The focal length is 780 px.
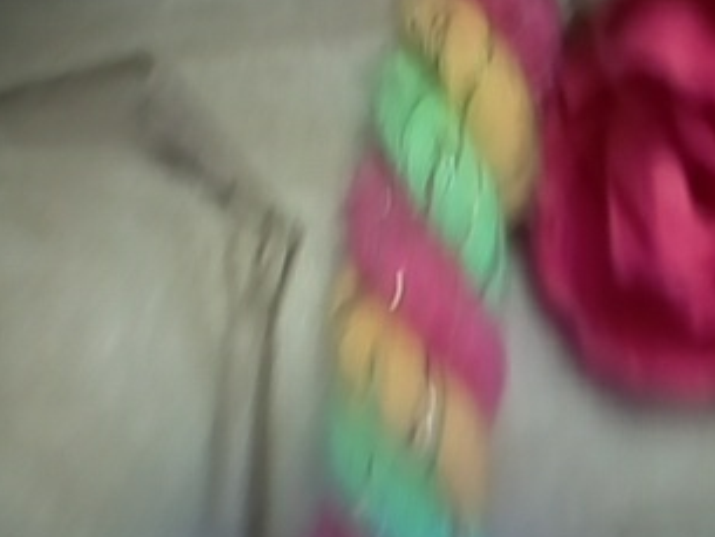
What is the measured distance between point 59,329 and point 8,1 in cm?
3.7

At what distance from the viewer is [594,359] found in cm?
8.6

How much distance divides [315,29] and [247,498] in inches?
2.04

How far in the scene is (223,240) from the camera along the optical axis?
85 millimetres

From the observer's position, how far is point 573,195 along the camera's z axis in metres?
0.075

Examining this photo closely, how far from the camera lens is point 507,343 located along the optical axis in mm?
86

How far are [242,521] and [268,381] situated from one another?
0.049 ft

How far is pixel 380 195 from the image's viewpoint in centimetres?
7.6

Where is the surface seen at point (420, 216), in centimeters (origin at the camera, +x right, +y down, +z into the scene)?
(0.6, -0.5, 7.5)

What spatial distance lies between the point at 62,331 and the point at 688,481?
0.071 metres

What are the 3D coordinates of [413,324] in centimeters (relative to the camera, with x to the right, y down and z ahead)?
(0.5, 0.5, 7.2)

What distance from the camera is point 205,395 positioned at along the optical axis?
82mm

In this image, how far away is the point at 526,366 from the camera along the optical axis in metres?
0.086

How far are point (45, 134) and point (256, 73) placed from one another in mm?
24

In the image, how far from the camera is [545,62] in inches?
2.93

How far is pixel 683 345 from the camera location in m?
0.073

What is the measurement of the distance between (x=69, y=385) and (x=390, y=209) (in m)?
0.038

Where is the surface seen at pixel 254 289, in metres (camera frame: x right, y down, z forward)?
(-0.011, 0.002, 0.084)
